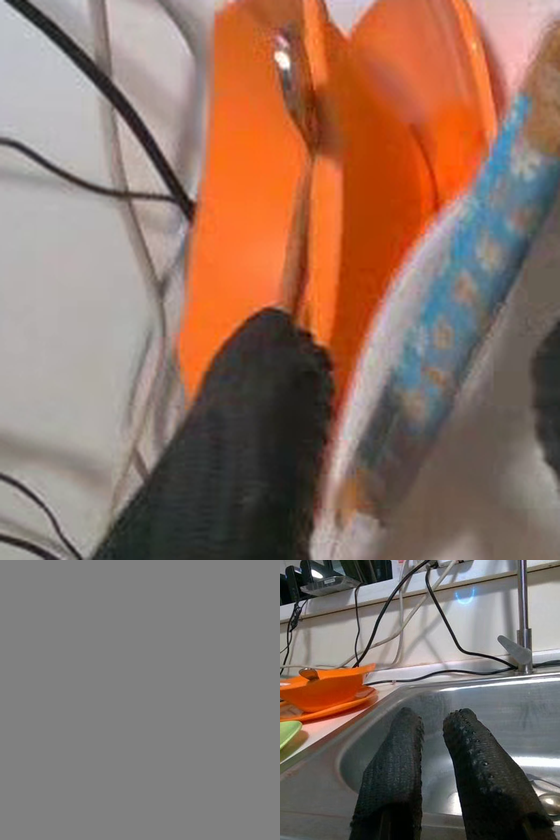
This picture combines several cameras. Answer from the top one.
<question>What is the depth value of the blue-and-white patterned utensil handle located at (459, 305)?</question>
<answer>0.102 meters</answer>
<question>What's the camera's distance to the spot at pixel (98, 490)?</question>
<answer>0.579 meters</answer>
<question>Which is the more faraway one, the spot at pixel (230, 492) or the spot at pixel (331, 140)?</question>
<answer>the spot at pixel (331, 140)</answer>
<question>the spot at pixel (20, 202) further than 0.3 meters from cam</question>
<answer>yep</answer>
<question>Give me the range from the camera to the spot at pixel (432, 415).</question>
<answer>0.113 meters</answer>
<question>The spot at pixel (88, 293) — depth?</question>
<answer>0.529 meters</answer>
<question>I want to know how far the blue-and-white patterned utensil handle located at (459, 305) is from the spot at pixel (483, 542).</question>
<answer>0.073 meters</answer>
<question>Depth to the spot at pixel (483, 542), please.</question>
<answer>0.157 meters</answer>
